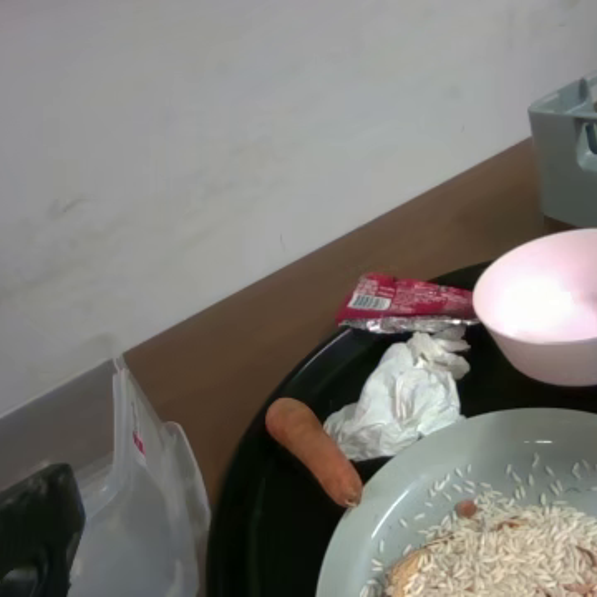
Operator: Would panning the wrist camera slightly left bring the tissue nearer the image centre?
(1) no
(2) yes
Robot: (1) no
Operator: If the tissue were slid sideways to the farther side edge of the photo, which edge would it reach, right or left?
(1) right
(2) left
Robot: (2) left
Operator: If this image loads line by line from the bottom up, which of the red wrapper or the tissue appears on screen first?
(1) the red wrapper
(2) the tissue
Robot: (2) the tissue
